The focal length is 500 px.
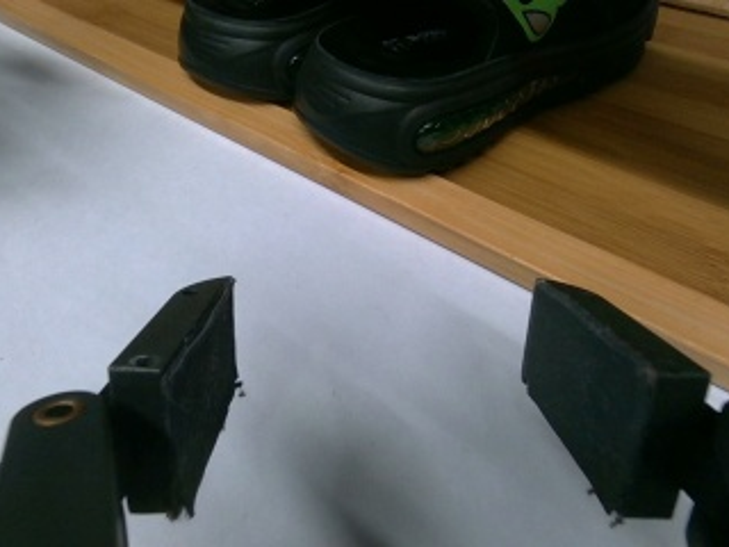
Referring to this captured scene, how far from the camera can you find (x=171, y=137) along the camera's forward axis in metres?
0.209

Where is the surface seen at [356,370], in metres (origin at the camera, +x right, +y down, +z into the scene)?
(-0.003, 0.028, 0.142)

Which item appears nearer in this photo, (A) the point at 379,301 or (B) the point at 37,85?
(A) the point at 379,301

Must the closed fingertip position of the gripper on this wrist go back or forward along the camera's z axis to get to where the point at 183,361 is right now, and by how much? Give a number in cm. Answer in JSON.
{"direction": "back", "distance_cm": 4.4}

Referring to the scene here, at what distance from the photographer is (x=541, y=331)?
9.6 centimetres

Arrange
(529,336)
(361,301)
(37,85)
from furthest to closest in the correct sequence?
(37,85) → (361,301) → (529,336)

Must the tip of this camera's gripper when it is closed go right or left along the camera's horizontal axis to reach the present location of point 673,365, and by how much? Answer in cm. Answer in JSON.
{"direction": "right", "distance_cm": 4.0}

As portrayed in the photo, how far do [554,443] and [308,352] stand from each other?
0.070 metres

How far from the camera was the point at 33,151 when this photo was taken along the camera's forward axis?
0.671 feet

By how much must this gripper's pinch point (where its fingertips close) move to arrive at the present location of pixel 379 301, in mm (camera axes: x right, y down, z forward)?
(3, 2, 43)

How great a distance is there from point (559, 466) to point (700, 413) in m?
0.064

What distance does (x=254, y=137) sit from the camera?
19.6 centimetres

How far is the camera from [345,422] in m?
0.132

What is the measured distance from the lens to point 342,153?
18.5cm

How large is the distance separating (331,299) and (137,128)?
0.129 m

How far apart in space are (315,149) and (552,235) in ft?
0.294

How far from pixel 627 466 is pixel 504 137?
152mm

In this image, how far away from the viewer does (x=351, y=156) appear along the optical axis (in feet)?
0.571

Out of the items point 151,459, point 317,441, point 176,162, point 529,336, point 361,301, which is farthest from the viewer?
point 176,162

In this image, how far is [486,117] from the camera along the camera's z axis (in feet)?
0.582

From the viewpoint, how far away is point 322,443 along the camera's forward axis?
12.8 centimetres

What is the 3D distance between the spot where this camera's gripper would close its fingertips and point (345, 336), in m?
0.038

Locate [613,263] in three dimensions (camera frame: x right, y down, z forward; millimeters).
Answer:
(75, -3, 154)

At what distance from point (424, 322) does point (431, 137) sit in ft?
0.204

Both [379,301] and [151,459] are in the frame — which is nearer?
[151,459]

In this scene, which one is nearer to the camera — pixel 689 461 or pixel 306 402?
pixel 689 461

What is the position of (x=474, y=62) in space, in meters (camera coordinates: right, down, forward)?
(0.037, -0.071, 0.170)
